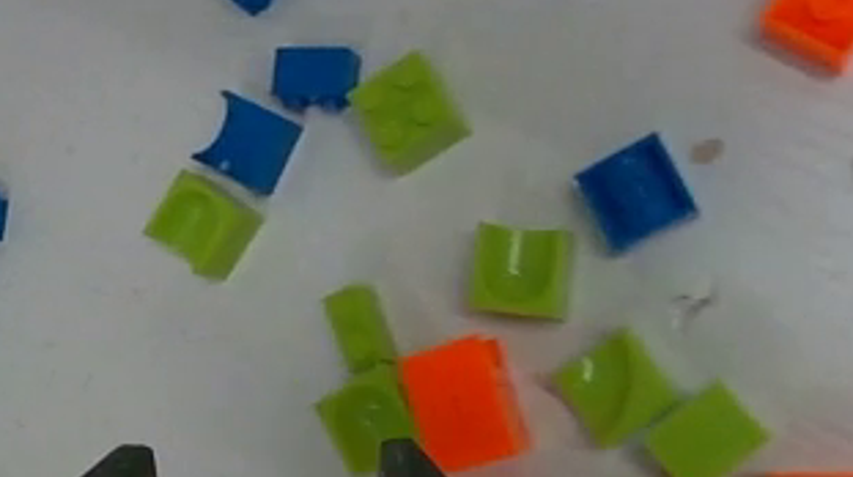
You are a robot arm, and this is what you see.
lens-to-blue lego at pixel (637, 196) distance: 7 inches
